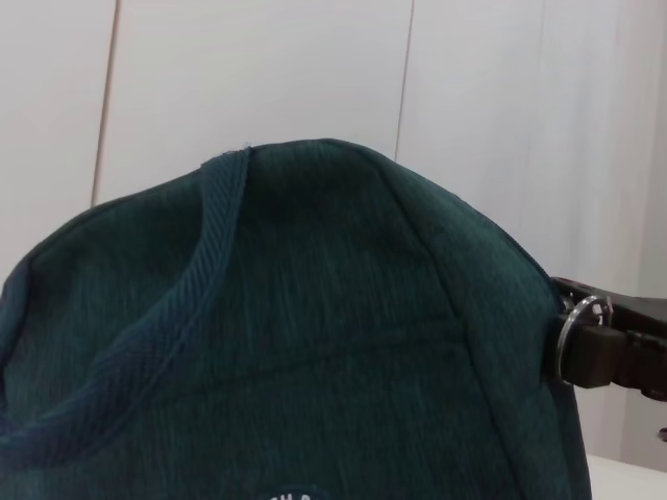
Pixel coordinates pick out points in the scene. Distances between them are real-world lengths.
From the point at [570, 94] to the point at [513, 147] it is 0.229 meters.
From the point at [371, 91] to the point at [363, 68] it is 0.027 meters.
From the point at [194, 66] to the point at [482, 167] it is 0.495 meters.
